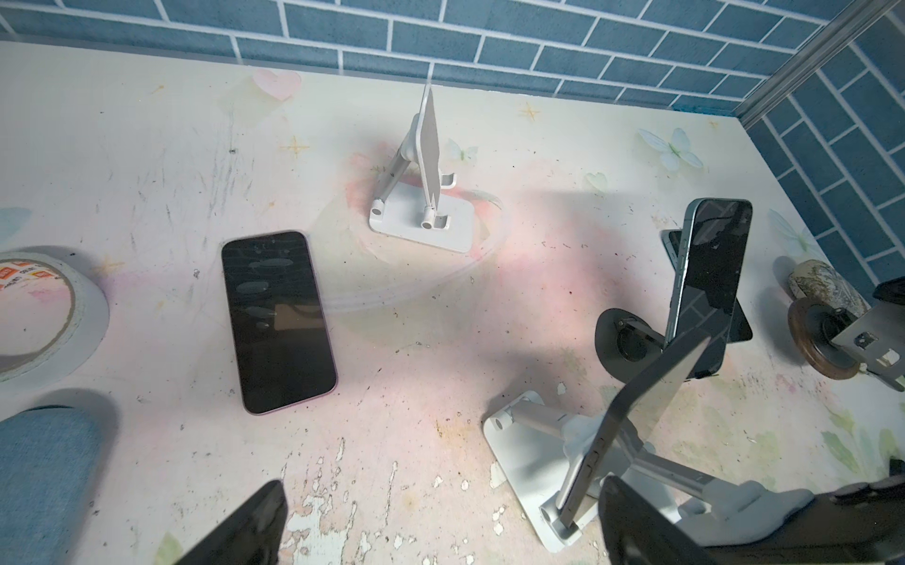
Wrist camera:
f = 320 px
length of the phone located at [284, 356] (m): 0.15
depth of the tape roll located at [80, 336] (m): 0.23
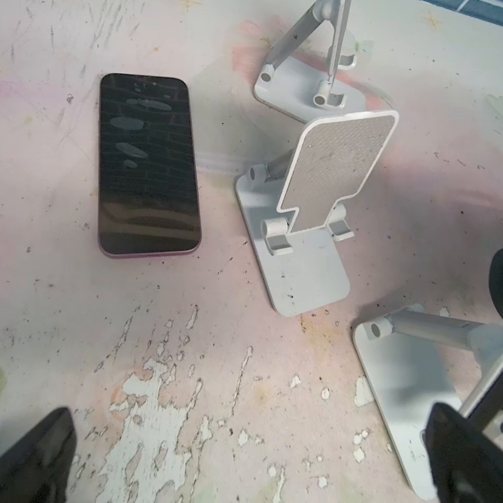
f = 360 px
length of the purple-edged phone located at [150, 219] (m): 0.15
depth of the purple-edged phone located at [150, 219] (m): 0.26
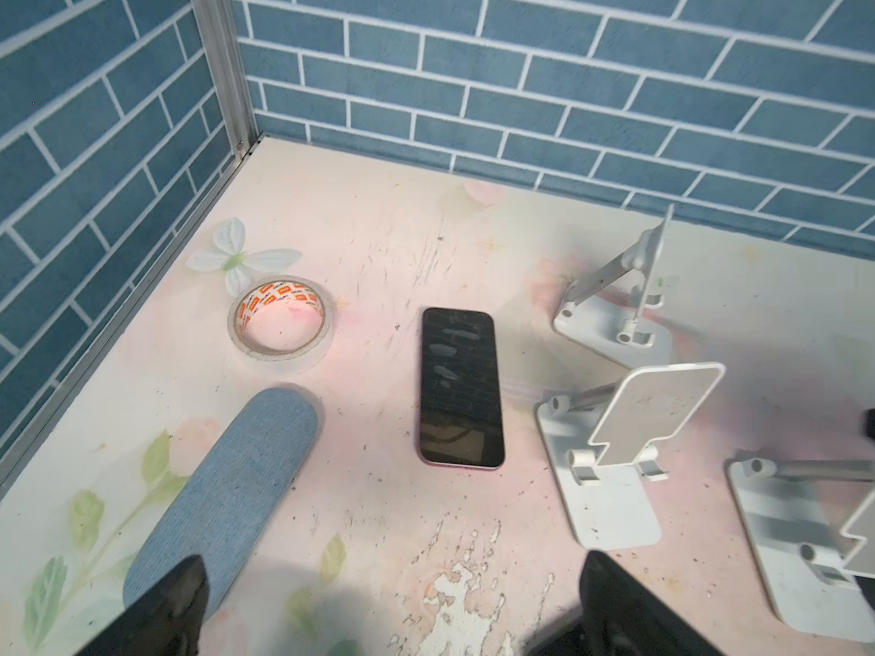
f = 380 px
length of the dark-cased phone located at [459, 435] (m): 0.14
depth of the tape roll located at [276, 290] (m): 0.38
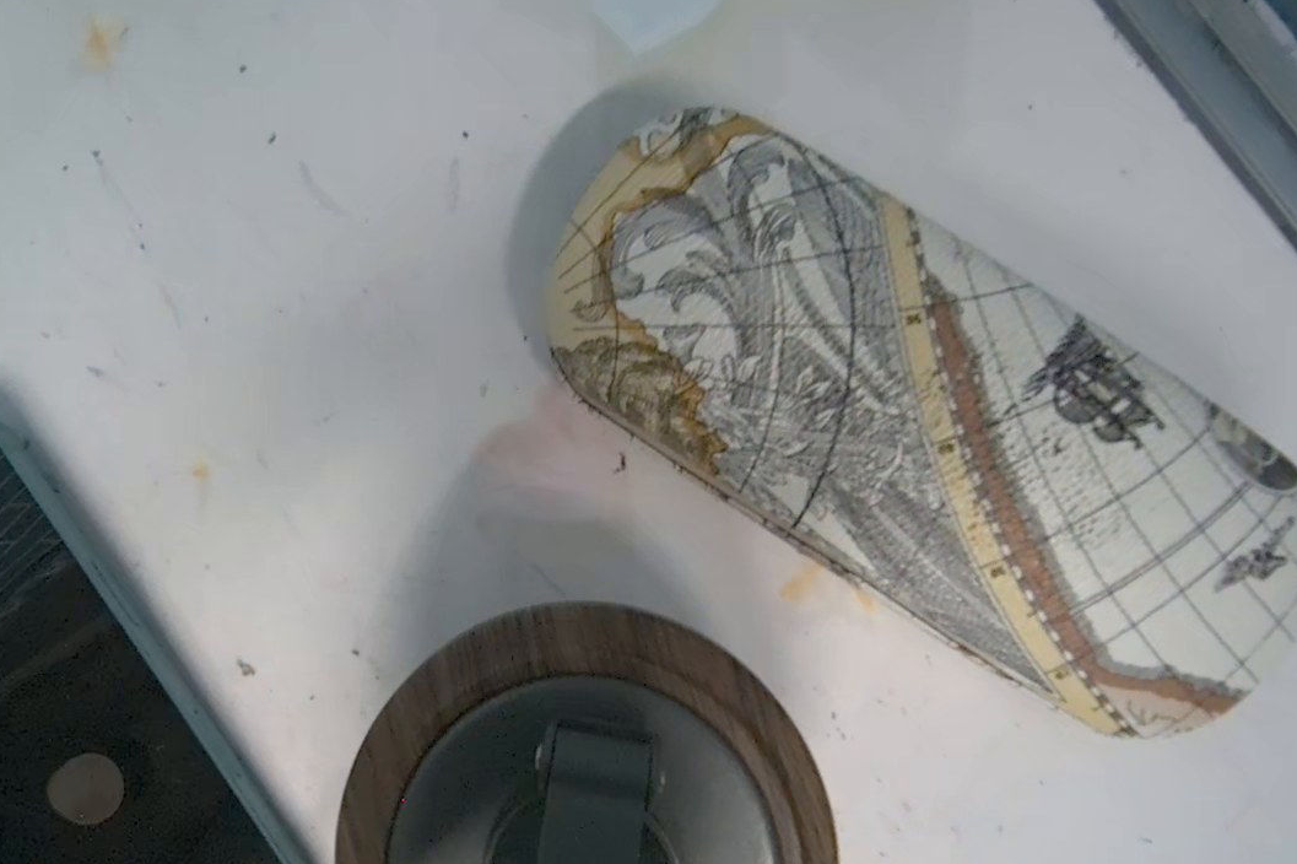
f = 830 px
length of the patterned case located at [873, 387] (m): 0.16
depth of the phone located at [5, 684] (m): 0.20
